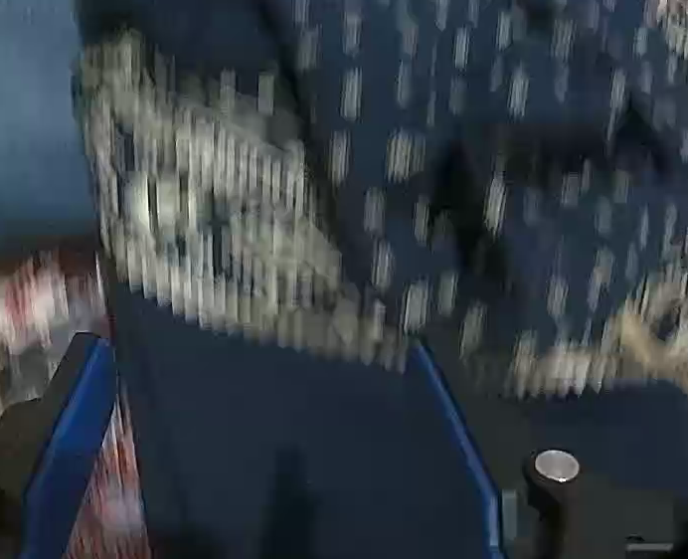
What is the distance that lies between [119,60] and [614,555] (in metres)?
0.283

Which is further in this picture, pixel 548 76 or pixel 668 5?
pixel 668 5

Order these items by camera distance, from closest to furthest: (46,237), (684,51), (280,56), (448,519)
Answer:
1. (448,519)
2. (46,237)
3. (280,56)
4. (684,51)

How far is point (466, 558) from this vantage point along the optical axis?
197mm

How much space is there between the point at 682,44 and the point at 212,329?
36.0cm

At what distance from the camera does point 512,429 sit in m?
0.090

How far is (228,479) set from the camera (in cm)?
19.9

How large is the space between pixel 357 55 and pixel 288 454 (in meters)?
0.181

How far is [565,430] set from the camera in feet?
0.749

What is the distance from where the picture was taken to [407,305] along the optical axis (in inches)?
9.41

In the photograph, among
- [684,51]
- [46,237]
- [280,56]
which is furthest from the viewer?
[684,51]

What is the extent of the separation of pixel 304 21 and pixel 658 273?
8.67 inches

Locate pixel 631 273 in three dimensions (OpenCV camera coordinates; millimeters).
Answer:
(141, 1, 275)

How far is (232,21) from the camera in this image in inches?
11.38

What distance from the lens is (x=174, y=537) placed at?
18.7 cm

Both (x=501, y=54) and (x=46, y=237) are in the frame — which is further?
(x=501, y=54)

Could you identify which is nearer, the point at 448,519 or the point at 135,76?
the point at 448,519

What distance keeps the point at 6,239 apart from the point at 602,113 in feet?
0.944

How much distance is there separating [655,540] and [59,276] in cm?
25.1

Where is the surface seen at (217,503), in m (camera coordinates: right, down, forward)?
(-0.040, 0.077, 0.195)

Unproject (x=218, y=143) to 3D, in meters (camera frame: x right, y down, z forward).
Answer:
(-0.056, -0.060, 0.264)

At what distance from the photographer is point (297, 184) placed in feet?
0.870

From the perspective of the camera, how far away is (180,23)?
0.281m
